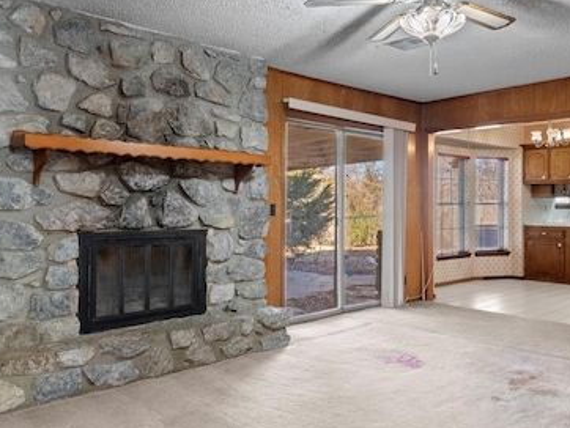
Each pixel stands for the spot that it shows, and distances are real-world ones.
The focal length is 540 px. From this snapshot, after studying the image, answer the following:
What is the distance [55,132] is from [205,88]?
122cm

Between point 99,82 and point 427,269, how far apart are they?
177 inches

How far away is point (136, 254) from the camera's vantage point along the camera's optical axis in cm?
367

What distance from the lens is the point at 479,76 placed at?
16.6ft

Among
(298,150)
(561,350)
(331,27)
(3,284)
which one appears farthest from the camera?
(298,150)

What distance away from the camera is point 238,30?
3755 mm

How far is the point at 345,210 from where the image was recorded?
5569 millimetres

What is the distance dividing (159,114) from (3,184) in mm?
1151

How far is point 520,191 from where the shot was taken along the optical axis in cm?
855

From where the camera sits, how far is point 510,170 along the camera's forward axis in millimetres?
8636

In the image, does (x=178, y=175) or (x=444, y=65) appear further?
(x=444, y=65)

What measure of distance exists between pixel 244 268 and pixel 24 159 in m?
1.84

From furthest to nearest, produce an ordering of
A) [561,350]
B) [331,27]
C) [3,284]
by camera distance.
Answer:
1. [561,350]
2. [331,27]
3. [3,284]

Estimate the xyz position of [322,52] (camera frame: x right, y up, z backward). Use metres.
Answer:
(0.29, 1.29, -4.28)

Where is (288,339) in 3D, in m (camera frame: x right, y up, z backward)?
(0.03, -1.04, -4.47)

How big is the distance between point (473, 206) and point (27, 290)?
680cm

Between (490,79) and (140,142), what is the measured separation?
3439 mm

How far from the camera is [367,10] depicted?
3356mm

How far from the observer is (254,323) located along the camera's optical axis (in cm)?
424

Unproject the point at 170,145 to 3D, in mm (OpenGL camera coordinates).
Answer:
(-816, 490, -3812)

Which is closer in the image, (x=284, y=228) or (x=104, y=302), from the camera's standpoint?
(x=104, y=302)

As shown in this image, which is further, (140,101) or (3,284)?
(140,101)

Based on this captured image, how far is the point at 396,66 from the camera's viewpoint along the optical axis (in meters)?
4.71
